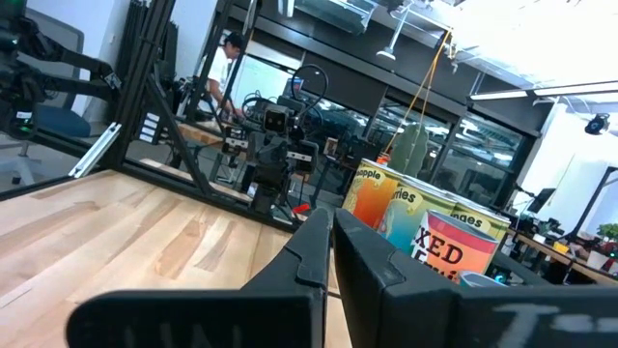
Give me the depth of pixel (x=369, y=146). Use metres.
About 4.384 m.
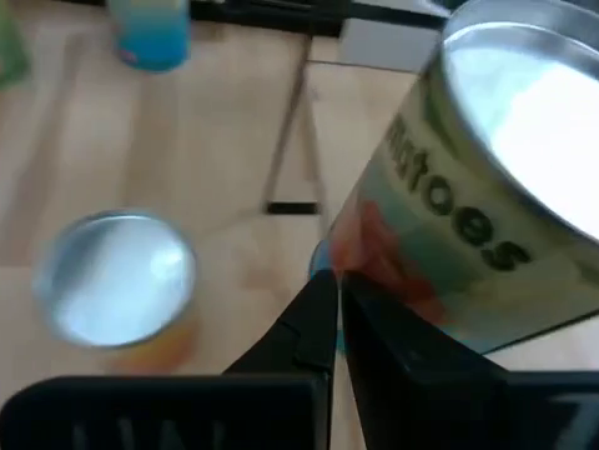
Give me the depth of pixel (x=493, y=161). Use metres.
About 0.065 m.
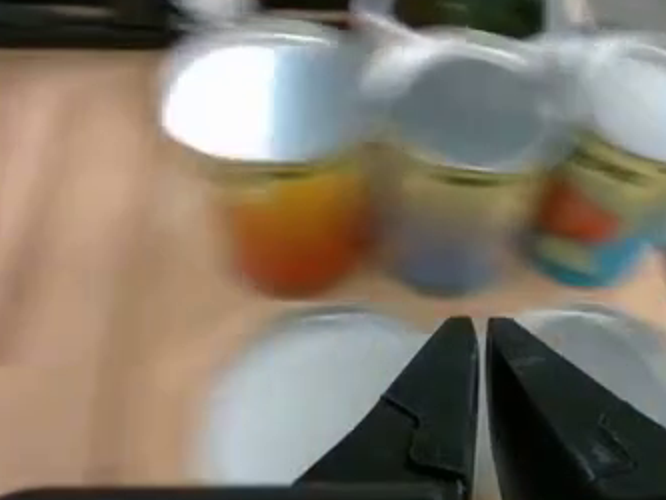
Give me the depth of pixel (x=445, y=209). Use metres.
About 0.233 m.
